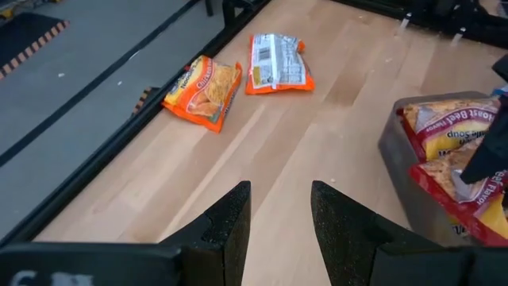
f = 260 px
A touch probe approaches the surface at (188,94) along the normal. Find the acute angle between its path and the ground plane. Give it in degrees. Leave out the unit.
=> 65
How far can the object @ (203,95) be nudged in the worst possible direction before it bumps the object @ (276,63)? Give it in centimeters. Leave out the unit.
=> 1.1
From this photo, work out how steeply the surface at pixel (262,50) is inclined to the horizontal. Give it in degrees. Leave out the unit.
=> 18
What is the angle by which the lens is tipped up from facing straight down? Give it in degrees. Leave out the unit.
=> 32
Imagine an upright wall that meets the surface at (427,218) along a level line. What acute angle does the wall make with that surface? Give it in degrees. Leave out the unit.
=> 0
